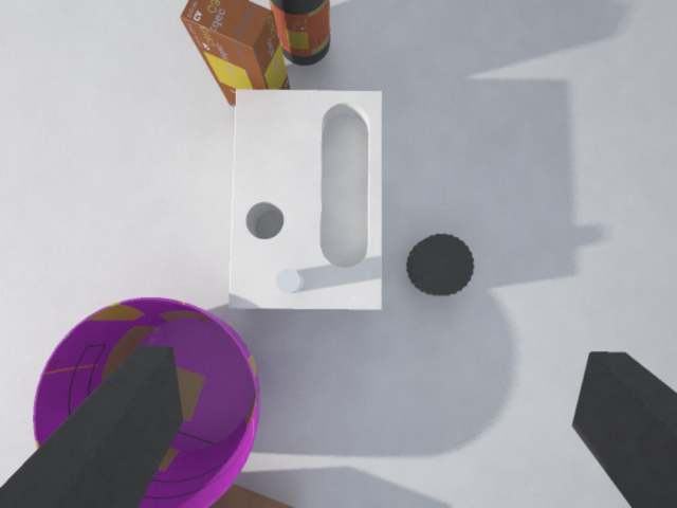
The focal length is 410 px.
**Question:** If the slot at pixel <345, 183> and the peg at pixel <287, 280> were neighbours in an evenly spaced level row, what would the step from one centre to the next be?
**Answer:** 3 in

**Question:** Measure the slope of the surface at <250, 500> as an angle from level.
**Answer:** 90°

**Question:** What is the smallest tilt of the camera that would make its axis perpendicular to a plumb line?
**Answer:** 85°

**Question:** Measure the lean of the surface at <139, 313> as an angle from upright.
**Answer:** 12°

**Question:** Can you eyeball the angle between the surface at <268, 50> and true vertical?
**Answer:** 0°

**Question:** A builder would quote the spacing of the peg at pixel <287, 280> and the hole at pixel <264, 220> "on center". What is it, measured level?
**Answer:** 2 in

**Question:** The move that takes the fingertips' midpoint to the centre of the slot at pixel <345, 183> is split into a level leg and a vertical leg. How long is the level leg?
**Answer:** 4 in

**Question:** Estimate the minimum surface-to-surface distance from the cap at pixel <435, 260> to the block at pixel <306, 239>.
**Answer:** 1 in

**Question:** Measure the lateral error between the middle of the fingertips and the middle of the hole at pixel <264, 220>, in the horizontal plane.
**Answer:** 4 in

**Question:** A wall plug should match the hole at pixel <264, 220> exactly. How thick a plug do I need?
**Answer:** 1 in

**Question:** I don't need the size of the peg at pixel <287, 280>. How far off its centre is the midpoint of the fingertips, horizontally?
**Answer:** 2 in

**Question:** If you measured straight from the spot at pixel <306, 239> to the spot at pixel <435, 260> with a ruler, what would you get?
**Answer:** 4 in

